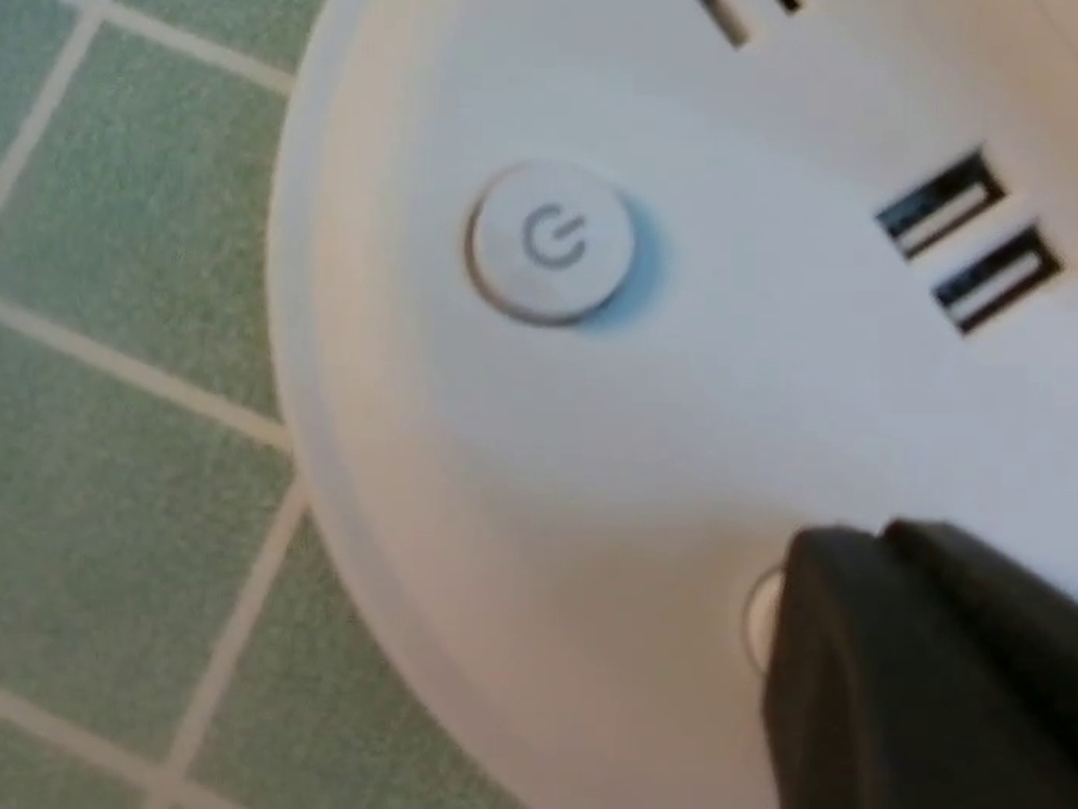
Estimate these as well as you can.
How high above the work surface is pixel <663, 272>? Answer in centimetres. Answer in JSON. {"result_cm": 3.2}
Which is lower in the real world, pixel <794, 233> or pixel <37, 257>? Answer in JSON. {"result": "pixel <37, 257>"}
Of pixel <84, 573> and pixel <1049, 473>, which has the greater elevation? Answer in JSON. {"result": "pixel <1049, 473>"}
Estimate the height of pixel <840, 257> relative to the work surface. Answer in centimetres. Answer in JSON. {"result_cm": 3.2}
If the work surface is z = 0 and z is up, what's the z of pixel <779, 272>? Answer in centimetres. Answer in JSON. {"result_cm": 3.2}
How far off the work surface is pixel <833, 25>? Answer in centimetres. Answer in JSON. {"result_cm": 3.1}
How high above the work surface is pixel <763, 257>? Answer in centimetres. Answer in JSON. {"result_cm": 3.2}
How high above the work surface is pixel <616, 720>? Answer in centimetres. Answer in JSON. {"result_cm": 3.1}
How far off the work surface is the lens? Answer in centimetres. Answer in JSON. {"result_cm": 15.9}
